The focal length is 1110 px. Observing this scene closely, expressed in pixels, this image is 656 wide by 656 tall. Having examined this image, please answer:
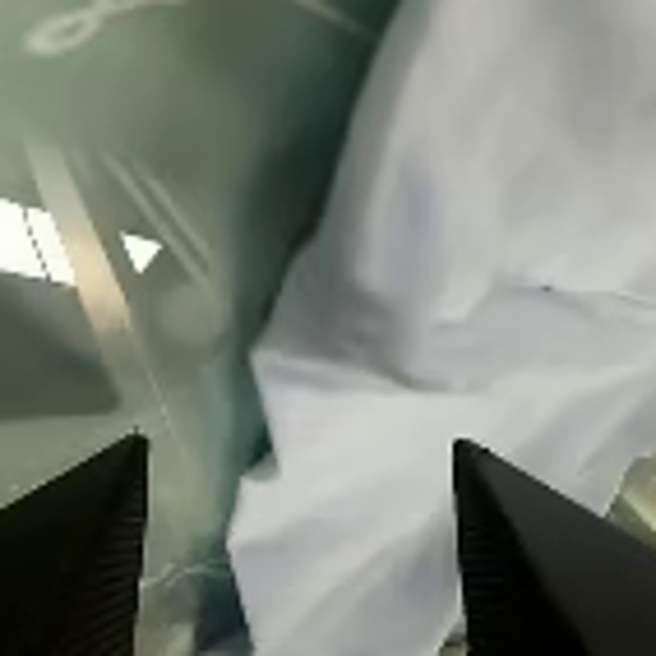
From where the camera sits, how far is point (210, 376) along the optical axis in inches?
6.72

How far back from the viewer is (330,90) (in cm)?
14.3

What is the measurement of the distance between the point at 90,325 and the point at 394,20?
5.6cm

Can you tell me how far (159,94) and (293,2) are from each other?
1.9cm

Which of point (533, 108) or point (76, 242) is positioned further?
point (533, 108)

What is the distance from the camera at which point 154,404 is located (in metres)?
0.167

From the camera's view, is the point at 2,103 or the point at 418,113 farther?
the point at 418,113

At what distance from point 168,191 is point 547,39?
67 millimetres

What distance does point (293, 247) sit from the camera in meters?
0.162

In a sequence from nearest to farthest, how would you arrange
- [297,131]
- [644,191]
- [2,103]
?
[2,103] < [297,131] < [644,191]

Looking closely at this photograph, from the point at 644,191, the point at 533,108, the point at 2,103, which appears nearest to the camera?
the point at 2,103

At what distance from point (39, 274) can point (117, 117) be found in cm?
2.3

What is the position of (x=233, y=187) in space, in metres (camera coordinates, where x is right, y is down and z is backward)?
(-0.012, -0.018, -0.144)

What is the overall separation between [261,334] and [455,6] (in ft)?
0.187

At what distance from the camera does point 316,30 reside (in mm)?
134

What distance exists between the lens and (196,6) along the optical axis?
12.1cm

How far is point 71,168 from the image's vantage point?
0.415 feet

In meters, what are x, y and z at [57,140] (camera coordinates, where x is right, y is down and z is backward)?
(-0.030, -0.021, -0.123)

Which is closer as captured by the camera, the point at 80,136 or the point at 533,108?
the point at 80,136

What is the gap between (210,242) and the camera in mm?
149

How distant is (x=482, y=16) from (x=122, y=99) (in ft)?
0.181

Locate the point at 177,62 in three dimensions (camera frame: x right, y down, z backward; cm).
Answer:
(-1.7, -3.0, -12.5)

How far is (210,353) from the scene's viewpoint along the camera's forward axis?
167mm
